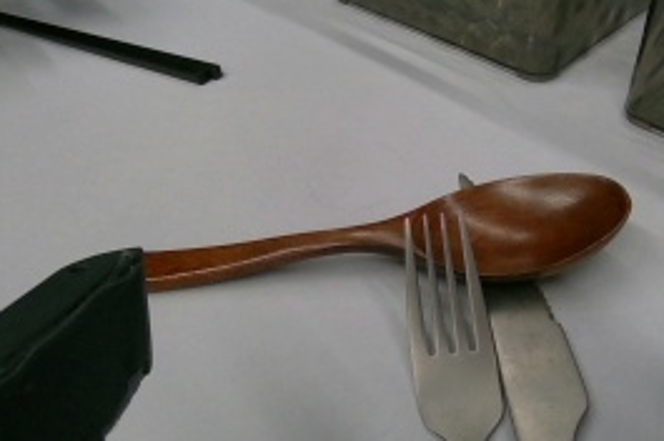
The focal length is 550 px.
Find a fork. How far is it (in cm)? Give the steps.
Position in the image: (454, 357)
Edges: (413, 377), (495, 364)
Span in pixels = sqrt((495 - 413)**2 + (377 - 364)**2) = 83 px
Actual span ~ 2.3 cm
Distance = focal length * actual span / span in pixels = 550 * 2.3 / 83 = 15.2 cm
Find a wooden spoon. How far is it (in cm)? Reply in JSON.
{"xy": [547, 219], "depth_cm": 16.2}
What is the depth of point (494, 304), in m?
0.166
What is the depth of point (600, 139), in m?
0.209
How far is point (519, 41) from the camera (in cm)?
23.3
